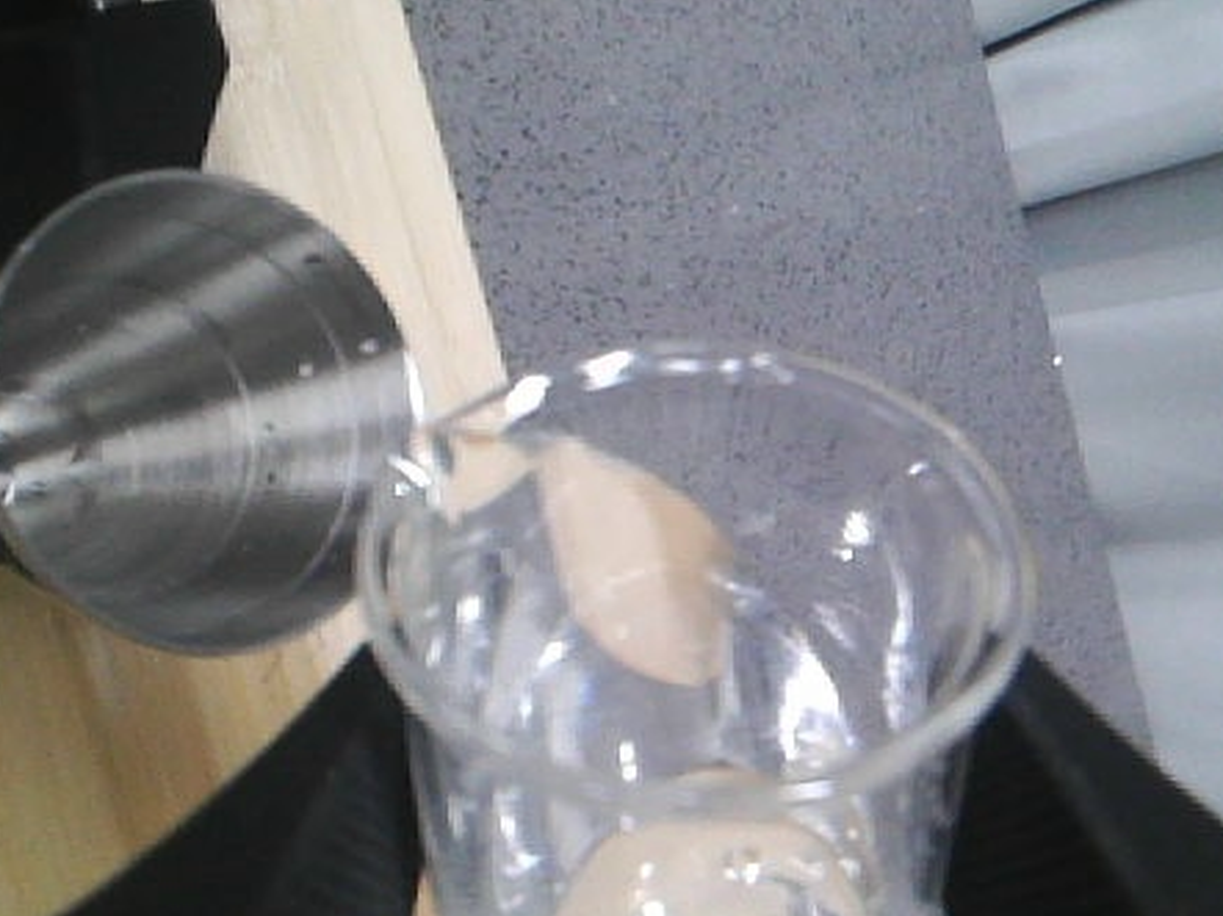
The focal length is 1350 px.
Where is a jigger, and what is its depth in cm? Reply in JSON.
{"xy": [178, 413], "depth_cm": 15.1}
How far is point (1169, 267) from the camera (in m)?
0.554
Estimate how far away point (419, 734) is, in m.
0.102
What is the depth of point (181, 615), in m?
0.131
